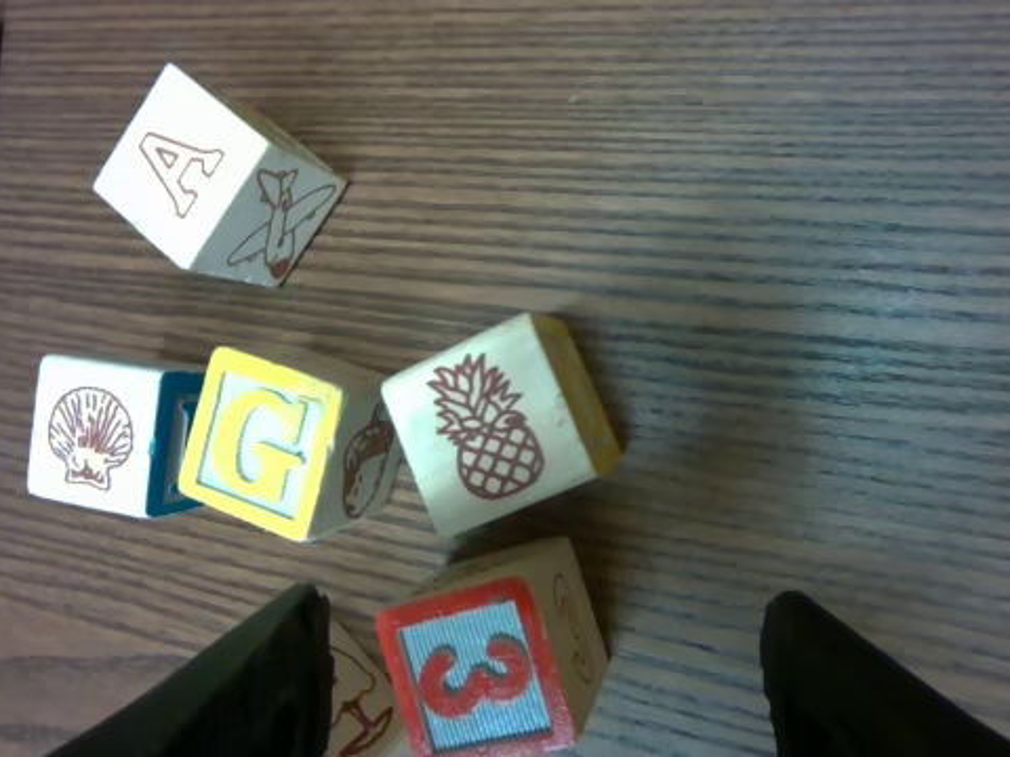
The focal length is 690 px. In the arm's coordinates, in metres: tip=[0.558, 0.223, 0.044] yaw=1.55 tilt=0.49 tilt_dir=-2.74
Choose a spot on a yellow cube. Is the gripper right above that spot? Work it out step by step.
Yellow cube: at (289, 463)
Going straight down, the gripper lands at: (611, 546)
Error right in the image ≈ -0.056 m
Error up in the image ≈ 0.018 m
Image right, in the arm's axes = (cos(yaw), sin(yaw)) = (cos(1.55), sin(1.55)) = (0.021, 1.000)
Image up, in the arm's axes = (-sin(yaw), cos(yaw)) = (-1.000, 0.021)
Move = error right × image right + error up × image up = -0.056 × (0.021, 1.000) + 0.018 × (-1.000, 0.021) = (-0.019, -0.056) m
Target = tip + move = (0.558, 0.223) + (-0.019, -0.056) = (0.539, 0.167) m
Length of the move = √((-0.019)² + (-0.056)²) = 0.059 m
Lined up (within 0.02 m)? 0.059 ≥ 0.02, so no
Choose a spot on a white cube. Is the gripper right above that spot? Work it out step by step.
White cube: at (211, 179)
Going straight down, the gripper lands at: (611, 546)
Error right in the image ≈ -0.075 m
Error up in the image ≈ 0.072 m
Image right, in the arm's axes = (cos(yaw), sin(yaw)) = (cos(1.55), sin(1.55)) = (0.021, 1.000)
Image up, in the arm's axes = (-sin(yaw), cos(yaw)) = (-1.000, 0.021)
Move = error right × image right + error up × image up = -0.075 × (0.021, 1.000) + 0.072 × (-1.000, 0.021) = (-0.074, -0.073) m
Target = tip + move = (0.558, 0.223) + (-0.074, -0.073) = (0.484, 0.150) m
Length of the move = √((-0.074)² + (-0.073)²) = 0.104 m
Lined up (within 0.02 m)? 0.104 ≥ 0.02, so no
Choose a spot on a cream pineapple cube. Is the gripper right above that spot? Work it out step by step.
Cream pineapple cube: at (506, 434)
Going straight down, the gripper lands at: (611, 546)
Error right in the image ≈ -0.015 m
Error up in the image ≈ 0.025 m
Image right, in the arm's axes = (cos(yaw), sin(yaw)) = (cos(1.55), sin(1.55)) = (0.021, 1.000)
Image up, in the arm's axes = (-sin(yaw), cos(yaw)) = (-1.000, 0.021)
Move = error right × image right + error up × image up = -0.015 × (0.021, 1.000) + 0.025 × (-1.000, 0.021) = (-0.025, -0.014) m
Target = tip + move = (0.558, 0.223) + (-0.025, -0.014) = (0.533, 0.209) m
Length of the move = √((-0.025)² + (-0.014)²) = 0.029 m
Lined up (within 0.02 m)? 0.029 ≥ 0.02, so no
